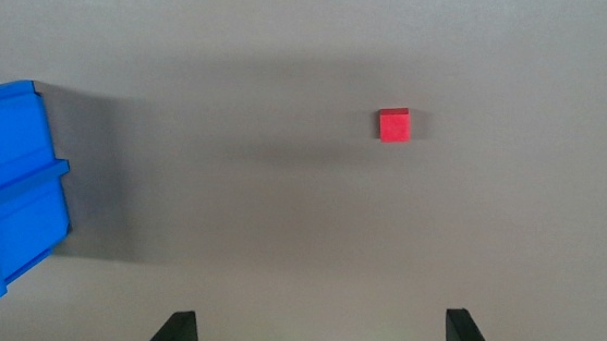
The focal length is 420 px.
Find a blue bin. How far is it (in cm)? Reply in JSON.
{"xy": [34, 220], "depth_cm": 57.9}
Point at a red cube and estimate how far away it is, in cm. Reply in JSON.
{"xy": [395, 120], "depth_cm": 51.5}
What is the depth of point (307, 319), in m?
0.677
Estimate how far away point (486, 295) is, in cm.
62.8
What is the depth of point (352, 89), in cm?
54.2
